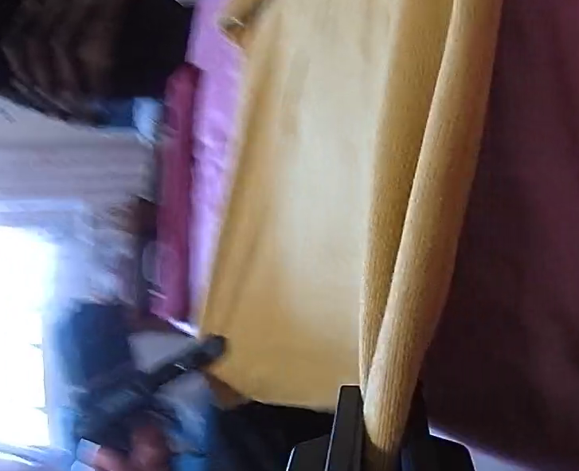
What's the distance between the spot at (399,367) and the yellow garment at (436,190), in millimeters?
42 mm
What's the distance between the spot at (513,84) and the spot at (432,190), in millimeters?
64 mm
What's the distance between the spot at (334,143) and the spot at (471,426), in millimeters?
157 mm
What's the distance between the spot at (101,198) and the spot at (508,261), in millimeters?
2084 mm
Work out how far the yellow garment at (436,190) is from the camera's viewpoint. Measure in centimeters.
11.0 cm
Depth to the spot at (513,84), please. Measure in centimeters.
14.3 cm
